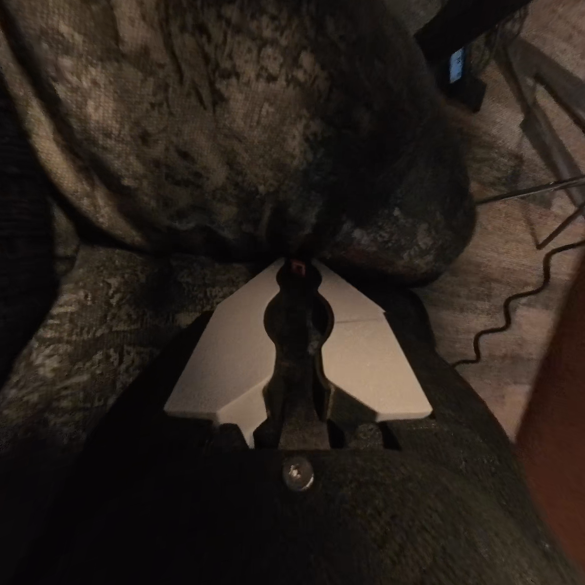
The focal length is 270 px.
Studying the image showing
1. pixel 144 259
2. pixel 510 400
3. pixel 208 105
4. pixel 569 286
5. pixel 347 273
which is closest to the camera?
pixel 569 286

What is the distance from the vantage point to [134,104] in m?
0.085

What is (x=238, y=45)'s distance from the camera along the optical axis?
8.8 cm

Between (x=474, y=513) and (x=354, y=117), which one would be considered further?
(x=354, y=117)

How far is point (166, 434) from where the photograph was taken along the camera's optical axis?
0.062 m

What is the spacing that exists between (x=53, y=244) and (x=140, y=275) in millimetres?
31

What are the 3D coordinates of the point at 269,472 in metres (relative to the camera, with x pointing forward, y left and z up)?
(0.051, 0.004, -0.033)

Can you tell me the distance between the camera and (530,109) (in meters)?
0.891

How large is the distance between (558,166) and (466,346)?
2.512 feet

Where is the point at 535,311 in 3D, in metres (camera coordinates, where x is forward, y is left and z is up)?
(1.144, -1.051, -0.080)

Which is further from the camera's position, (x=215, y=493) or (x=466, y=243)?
(x=466, y=243)

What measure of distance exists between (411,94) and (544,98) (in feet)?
4.181

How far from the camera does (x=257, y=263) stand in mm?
152

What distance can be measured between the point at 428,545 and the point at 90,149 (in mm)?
128

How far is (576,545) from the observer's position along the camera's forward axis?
2.66 inches

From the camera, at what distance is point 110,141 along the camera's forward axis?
88 mm

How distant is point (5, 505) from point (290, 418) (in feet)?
0.329

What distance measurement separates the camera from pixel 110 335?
104 mm

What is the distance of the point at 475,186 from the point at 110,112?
1.109 meters

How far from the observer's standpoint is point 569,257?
1124 millimetres

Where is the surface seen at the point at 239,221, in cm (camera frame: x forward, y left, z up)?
(12.5, 2.4, 3.3)

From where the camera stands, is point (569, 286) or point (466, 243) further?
point (466, 243)

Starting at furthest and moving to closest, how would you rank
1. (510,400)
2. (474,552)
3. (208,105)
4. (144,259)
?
(510,400)
(144,259)
(208,105)
(474,552)
